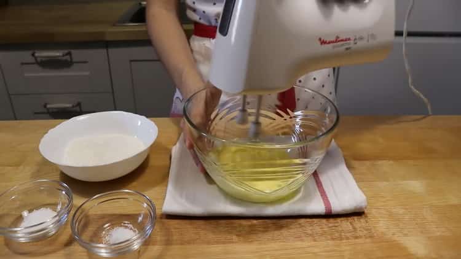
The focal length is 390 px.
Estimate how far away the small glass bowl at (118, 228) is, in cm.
57.3
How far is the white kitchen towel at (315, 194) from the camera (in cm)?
61.1
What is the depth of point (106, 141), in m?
0.70
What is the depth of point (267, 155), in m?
0.60
